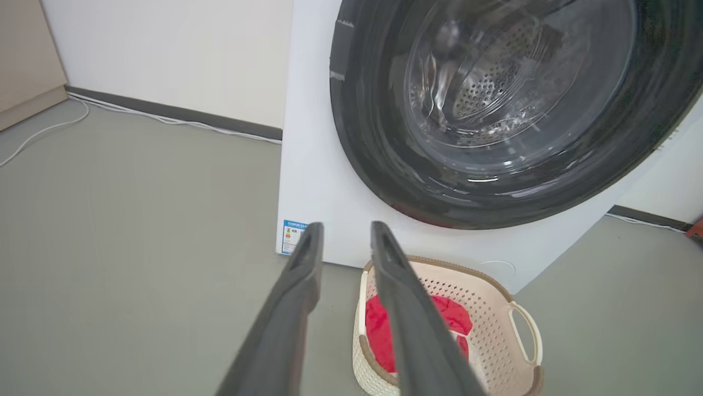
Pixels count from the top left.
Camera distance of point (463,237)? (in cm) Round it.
59 cm
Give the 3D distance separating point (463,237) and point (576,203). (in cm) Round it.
21 cm
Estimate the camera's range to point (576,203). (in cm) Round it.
49 cm
